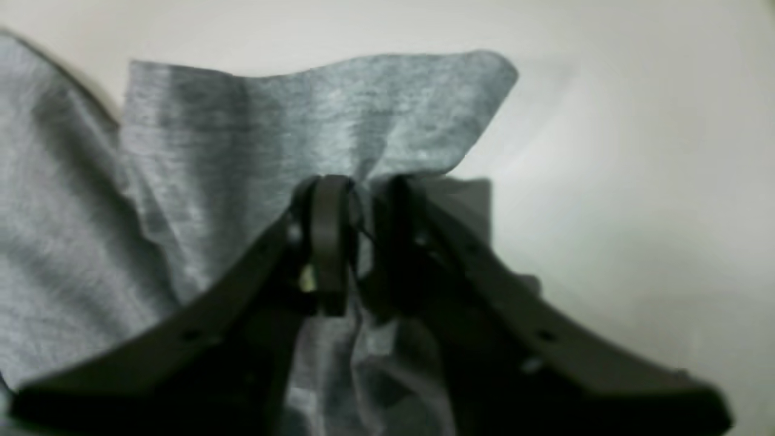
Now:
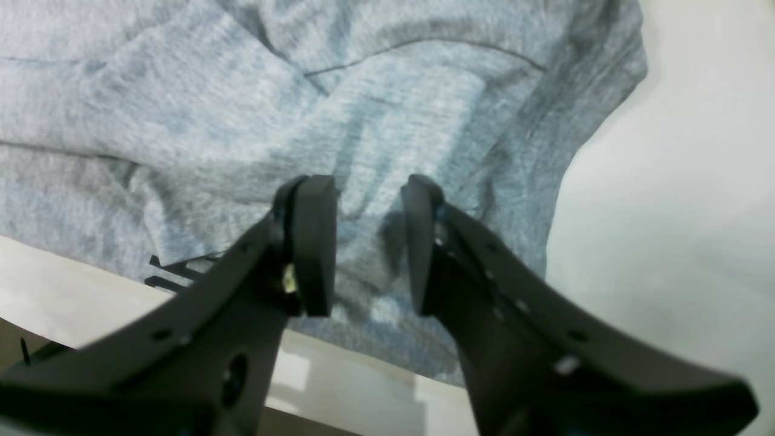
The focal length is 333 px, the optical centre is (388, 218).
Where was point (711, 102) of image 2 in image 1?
out of view
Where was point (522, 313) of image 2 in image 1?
on the gripper
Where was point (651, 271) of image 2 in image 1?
out of view
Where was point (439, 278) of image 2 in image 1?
on the gripper
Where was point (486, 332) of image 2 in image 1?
on the gripper
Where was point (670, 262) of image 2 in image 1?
out of view
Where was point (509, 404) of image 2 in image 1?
on the gripper
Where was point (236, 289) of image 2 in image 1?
on the gripper
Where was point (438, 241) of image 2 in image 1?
on the gripper
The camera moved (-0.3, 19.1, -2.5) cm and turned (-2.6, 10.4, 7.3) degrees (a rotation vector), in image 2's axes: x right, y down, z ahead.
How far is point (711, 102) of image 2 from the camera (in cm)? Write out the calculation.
Same point in image 1: out of view, so can't triangulate
Depth: about 16.7 cm
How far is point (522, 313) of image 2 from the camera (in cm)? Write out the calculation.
Same point in image 1: it moves with the camera, so can't triangulate
Depth: about 5.9 cm
